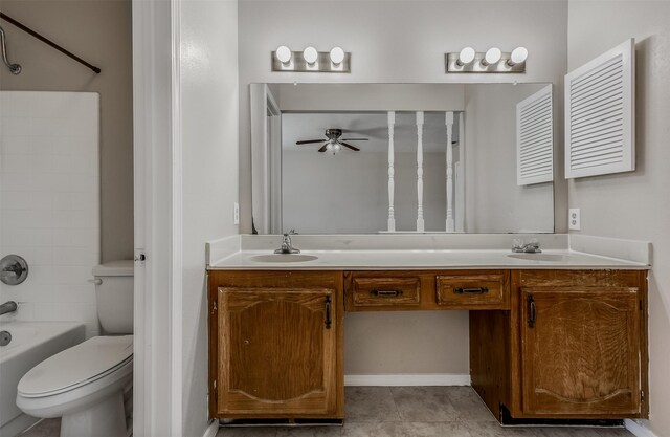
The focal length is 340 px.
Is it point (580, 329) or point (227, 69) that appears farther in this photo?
point (227, 69)

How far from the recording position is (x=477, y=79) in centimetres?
219

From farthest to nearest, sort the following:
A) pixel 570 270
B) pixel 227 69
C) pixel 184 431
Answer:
pixel 227 69 → pixel 570 270 → pixel 184 431

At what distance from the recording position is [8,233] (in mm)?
1971

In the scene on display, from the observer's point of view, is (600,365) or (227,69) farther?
(227,69)

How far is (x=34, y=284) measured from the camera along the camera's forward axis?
6.51ft

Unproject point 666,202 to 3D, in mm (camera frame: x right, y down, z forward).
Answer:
(1489, -71, 1516)

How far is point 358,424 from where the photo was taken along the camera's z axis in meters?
1.75

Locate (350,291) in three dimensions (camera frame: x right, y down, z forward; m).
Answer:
(0.07, 0.35, 1.63)

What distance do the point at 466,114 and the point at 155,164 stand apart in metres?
1.82

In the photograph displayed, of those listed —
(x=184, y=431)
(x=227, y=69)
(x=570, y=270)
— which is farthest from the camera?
(x=227, y=69)

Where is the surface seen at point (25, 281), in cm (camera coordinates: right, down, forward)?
(-182, 37, 198)

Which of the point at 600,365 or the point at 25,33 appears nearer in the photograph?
the point at 600,365

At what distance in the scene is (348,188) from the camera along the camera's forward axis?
215cm

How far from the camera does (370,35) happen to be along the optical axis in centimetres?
217

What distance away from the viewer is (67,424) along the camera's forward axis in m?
1.49

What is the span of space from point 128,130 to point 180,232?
3.56 ft

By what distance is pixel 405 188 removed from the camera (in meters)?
2.15

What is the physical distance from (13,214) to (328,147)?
189 cm

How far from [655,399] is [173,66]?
2558 millimetres

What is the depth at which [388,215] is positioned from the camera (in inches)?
85.0

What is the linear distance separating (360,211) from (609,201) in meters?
1.37

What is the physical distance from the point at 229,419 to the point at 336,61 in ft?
7.01
